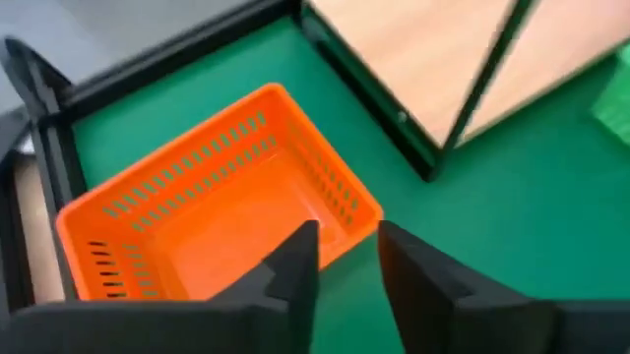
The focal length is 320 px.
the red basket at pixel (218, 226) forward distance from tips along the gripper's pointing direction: 10.9 centimeters
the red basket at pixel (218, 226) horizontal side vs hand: Left
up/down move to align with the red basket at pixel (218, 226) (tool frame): 5.5 centimeters down
